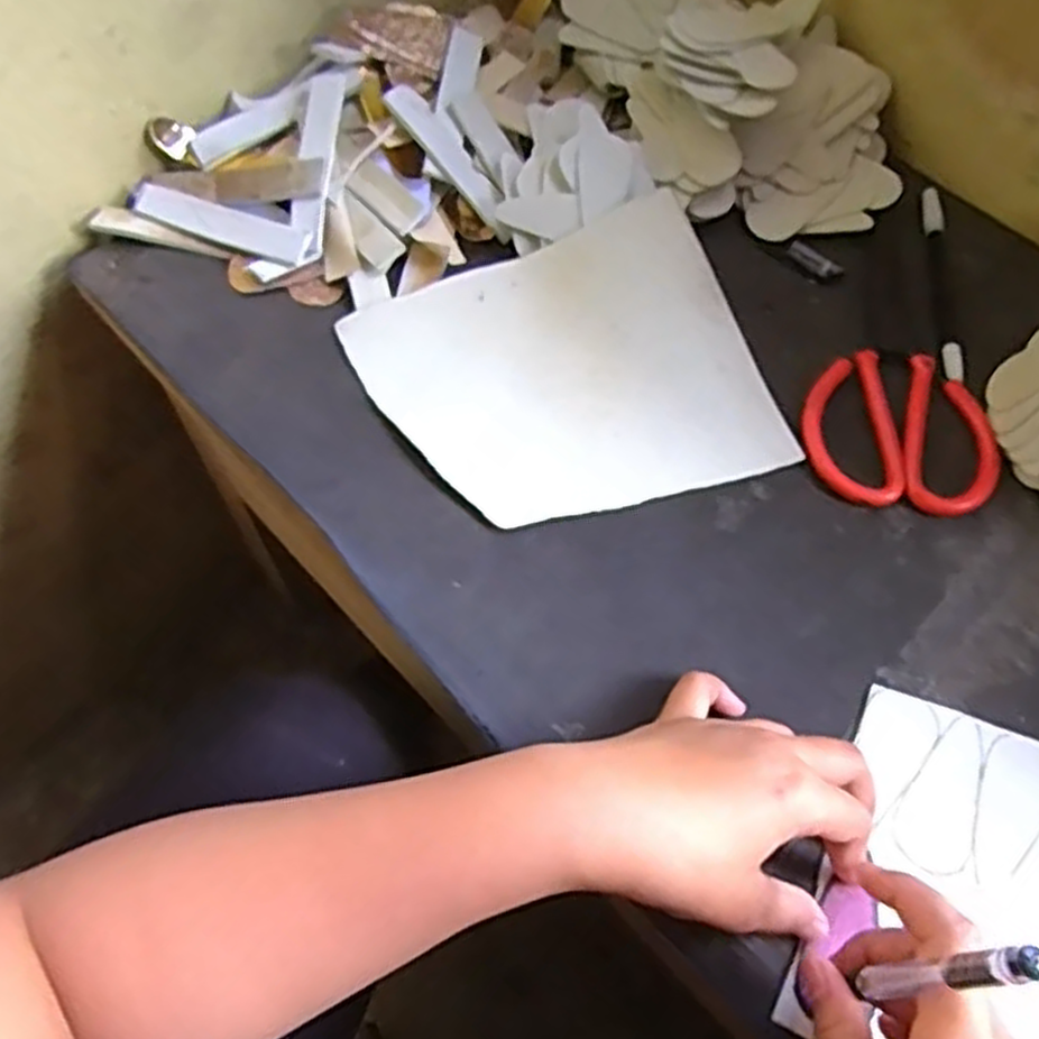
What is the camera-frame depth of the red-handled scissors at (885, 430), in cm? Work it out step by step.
Edge pixels: (800, 429), (993, 430)
Real size across the line of sight ≈ 10.7 cm
Size in pixels = √((993 - 800)² + (430 - 429)²) = 193 px
Focal length ≈ 860 px
Depth = focal length × real size / size in pixels = 860 × 10.7 / 193 = 47.7 cm
